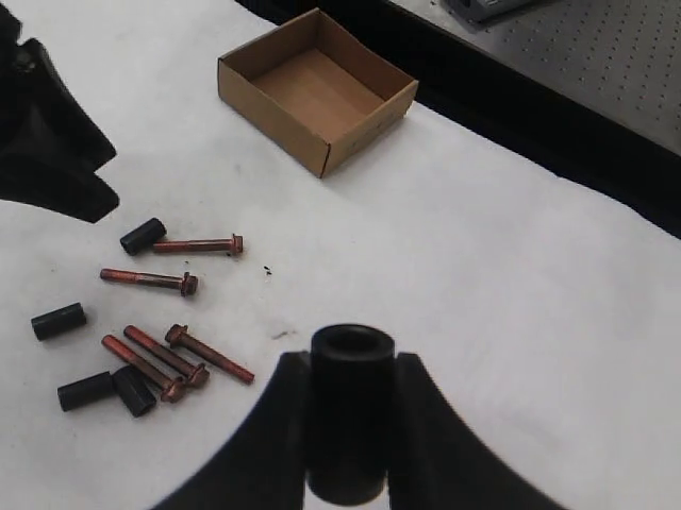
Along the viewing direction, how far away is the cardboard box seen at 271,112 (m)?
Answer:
0.496 m
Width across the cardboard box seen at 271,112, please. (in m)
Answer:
0.160 m
